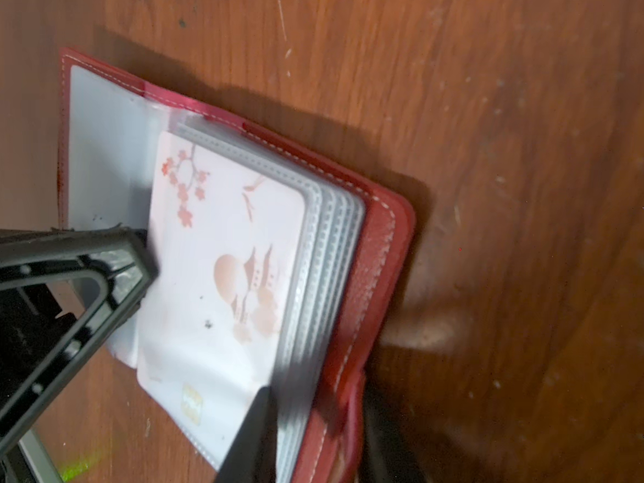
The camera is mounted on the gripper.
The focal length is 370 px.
Relative to the claw's center line in the wrist camera, how far up or down is the red cover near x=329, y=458? Answer: 1.4 cm down
left/right distance from the fingertips to the red cover Answer: 0.4 cm right
